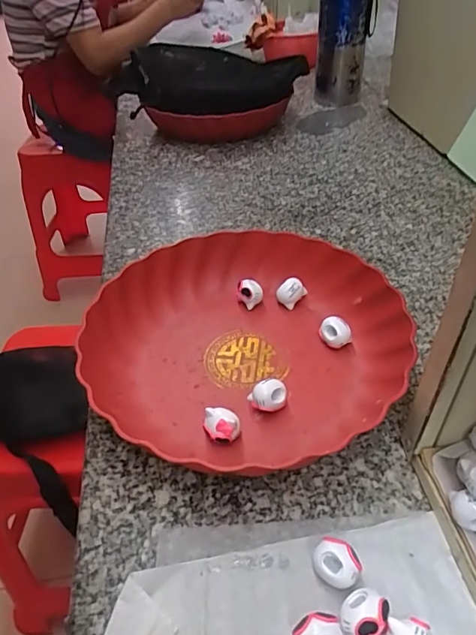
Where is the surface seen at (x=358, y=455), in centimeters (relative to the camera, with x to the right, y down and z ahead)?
(8.2, 9.4, 32.1)

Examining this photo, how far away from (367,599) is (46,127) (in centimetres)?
147.0

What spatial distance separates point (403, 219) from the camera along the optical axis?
1.797 feet

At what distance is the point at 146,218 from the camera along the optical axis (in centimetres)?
58.1

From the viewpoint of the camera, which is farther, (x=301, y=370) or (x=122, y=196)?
(x=122, y=196)

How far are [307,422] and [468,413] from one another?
10.9 cm

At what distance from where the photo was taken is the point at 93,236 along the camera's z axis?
2.112 metres

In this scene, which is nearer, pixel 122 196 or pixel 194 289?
pixel 194 289

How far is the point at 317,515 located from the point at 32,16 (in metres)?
1.291

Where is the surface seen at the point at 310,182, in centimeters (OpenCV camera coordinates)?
(9.7, -18.1, 63.1)

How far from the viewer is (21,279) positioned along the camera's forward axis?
1926 millimetres

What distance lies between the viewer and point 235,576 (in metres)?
0.265

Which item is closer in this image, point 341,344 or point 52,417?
point 341,344

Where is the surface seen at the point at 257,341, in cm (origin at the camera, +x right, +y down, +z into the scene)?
(1.6, 2.0, 40.5)

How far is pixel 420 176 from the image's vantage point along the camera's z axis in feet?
2.063

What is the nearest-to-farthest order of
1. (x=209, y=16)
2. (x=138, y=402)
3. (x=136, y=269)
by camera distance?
(x=138, y=402), (x=136, y=269), (x=209, y=16)

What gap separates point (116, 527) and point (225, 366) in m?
0.145

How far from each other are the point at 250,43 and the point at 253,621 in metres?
1.122

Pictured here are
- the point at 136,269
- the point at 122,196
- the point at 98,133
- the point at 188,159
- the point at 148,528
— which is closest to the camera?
the point at 148,528

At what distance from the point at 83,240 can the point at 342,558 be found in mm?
2065

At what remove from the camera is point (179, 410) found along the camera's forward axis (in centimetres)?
35.4

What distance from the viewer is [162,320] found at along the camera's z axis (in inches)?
16.78

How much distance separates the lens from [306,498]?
0.300 m
